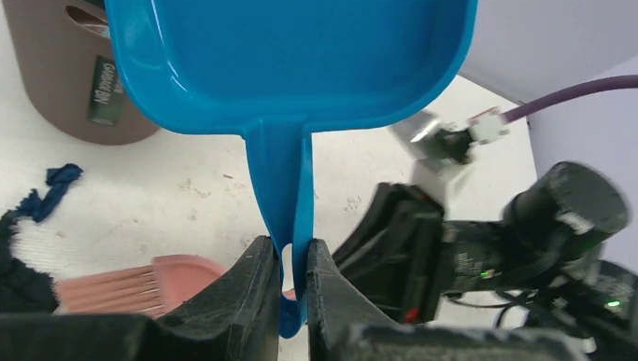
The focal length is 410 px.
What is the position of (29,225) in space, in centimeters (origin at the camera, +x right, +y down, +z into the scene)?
(-27.9, 4.3, 37.6)

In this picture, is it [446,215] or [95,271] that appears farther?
[95,271]

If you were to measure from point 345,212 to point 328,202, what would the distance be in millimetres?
30

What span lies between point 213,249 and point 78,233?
0.460 feet

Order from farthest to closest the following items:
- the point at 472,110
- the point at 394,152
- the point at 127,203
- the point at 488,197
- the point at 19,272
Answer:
the point at 472,110
the point at 488,197
the point at 394,152
the point at 127,203
the point at 19,272

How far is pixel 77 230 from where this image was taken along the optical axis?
396mm

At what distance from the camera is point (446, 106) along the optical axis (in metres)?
0.812

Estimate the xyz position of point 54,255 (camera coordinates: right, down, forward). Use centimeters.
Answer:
(-25.7, 7.2, 37.9)

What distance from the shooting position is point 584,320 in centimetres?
28.3

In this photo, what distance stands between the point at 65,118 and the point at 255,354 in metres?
0.400

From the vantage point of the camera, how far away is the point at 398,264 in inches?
10.86

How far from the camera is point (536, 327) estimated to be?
290 millimetres

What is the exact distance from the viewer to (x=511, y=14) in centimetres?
76.3

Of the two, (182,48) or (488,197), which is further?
(488,197)

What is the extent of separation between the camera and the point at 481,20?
77.6 cm

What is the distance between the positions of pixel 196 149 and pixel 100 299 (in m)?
0.269

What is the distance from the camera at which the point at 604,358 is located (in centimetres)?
28.3

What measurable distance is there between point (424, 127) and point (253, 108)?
15.2 centimetres

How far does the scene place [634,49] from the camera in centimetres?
84.9

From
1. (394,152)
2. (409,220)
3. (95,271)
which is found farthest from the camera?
(394,152)

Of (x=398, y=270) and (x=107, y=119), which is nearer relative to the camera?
(x=398, y=270)

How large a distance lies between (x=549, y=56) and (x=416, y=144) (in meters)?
0.768

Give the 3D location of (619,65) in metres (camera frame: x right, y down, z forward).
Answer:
(0.644, -0.245, 0.889)
